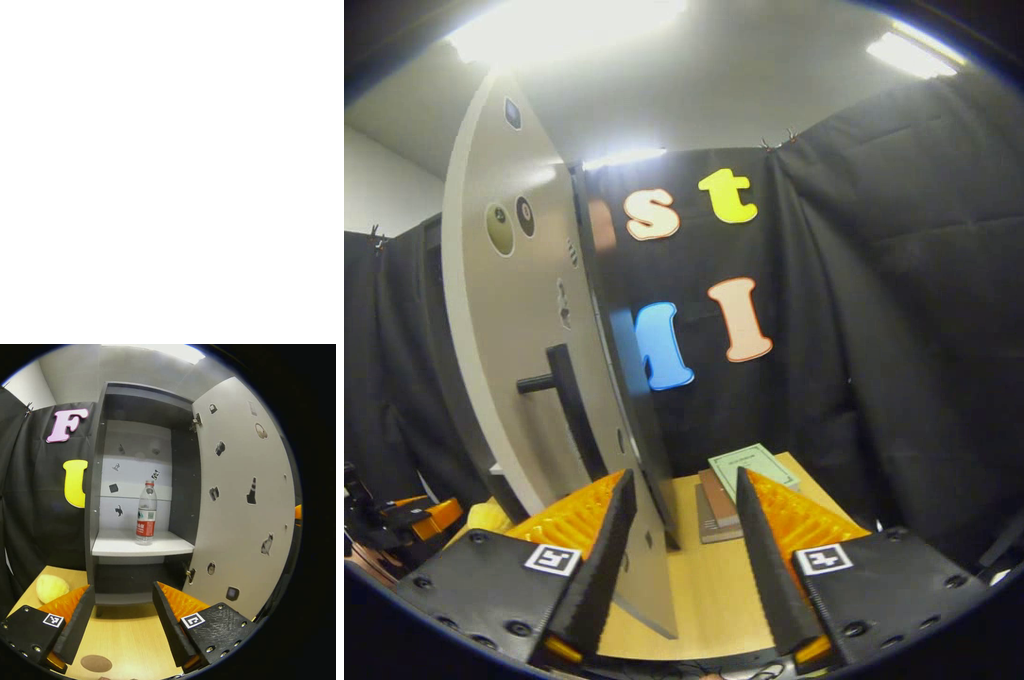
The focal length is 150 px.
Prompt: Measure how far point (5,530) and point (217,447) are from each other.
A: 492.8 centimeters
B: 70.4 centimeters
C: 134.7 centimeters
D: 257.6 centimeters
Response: C

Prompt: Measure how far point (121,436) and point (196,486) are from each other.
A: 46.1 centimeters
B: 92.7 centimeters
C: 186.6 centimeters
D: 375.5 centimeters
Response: A

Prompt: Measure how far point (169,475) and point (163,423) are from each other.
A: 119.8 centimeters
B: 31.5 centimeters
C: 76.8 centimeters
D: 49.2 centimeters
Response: B

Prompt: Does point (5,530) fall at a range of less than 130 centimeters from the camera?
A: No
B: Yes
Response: B

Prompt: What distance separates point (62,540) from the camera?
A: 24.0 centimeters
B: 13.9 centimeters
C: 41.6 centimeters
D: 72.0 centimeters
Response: D

